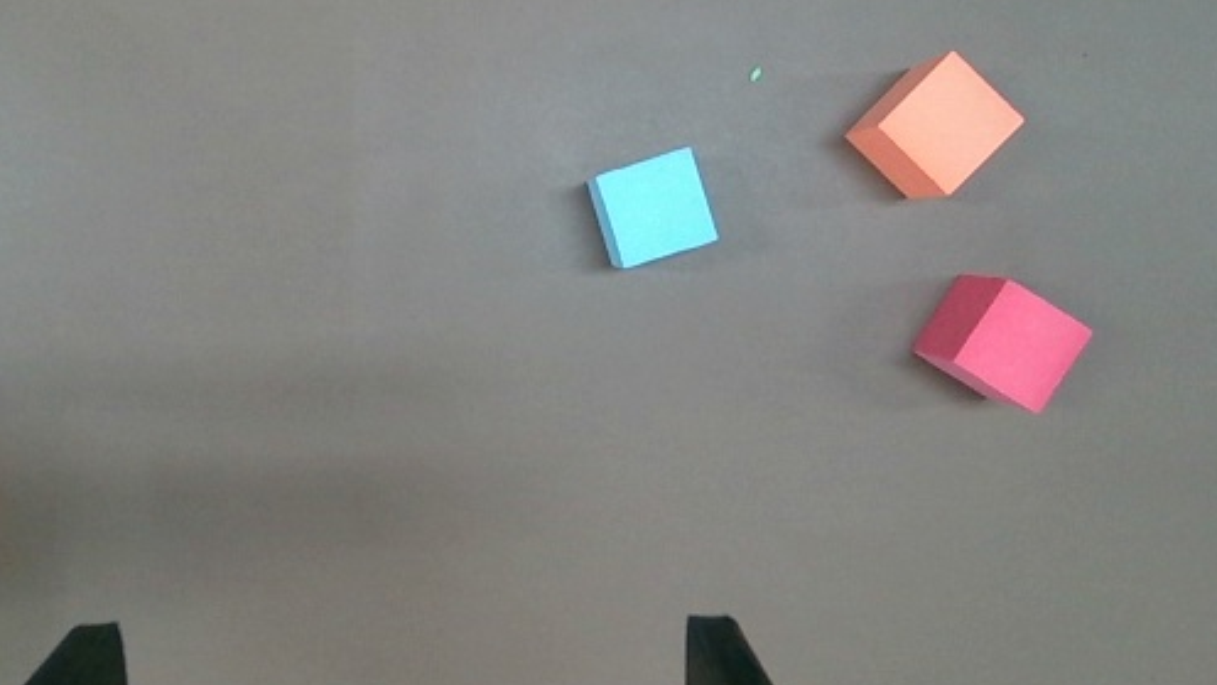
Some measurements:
If something is placed just right of the orange block at (940, 121) in the picture, is it on the side of the orange block at (940, 121) that faces the light blue foam cube at (651, 202)?
No

Quick one: tapping the orange block at (940, 121) to move it farther from the light blue foam cube at (651, 202). left or right side, as seen in the image?
Left

